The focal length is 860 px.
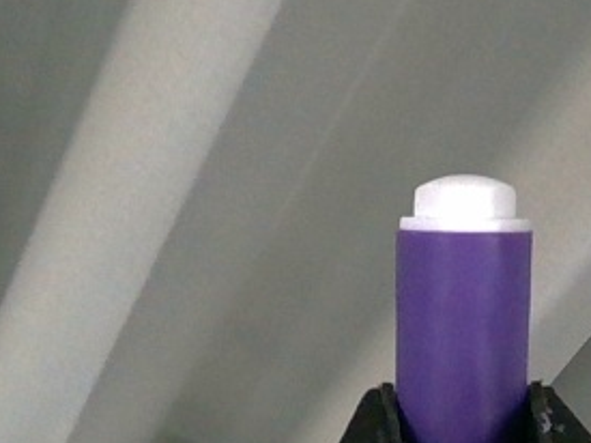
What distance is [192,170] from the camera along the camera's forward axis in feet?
0.98

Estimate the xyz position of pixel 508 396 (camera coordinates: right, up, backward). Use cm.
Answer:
(2.2, -1.8, -8.8)

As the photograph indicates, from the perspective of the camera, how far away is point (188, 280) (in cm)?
34.1

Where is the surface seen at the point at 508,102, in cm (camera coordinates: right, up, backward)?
(8.5, 4.7, -33.7)

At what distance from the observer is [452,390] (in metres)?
0.09

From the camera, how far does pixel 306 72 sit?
0.965 ft

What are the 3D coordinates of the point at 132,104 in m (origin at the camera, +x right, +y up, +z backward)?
(-0.055, 0.040, -0.298)

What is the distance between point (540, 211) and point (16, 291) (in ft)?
0.70

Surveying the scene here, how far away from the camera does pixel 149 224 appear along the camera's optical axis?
0.31 meters

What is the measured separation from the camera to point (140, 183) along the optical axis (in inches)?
12.06

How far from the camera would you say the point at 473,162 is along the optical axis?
35.2 centimetres

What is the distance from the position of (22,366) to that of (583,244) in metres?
0.23

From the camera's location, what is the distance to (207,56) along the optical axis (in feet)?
0.91

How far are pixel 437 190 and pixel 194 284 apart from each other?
260 mm

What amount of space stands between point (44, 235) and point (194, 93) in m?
0.10

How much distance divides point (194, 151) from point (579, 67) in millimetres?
148

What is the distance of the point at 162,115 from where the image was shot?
29.2 cm
